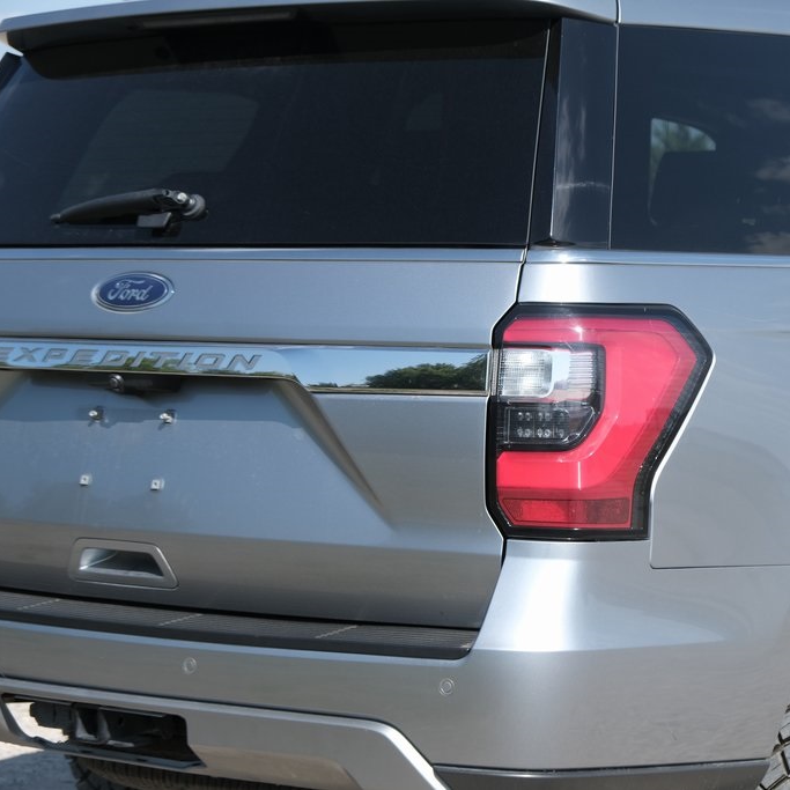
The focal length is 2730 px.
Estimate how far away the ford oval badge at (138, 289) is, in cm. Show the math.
Edges: (93, 294), (173, 289)
Actual size ≈ 14.2 cm
Size in the image = √((173 − 93)² + (294 − 289)²) = 80 px
Distance from the camera = focal length × actual size / size in the image = 2730 × 14.2 / 80 = 484.6 cm
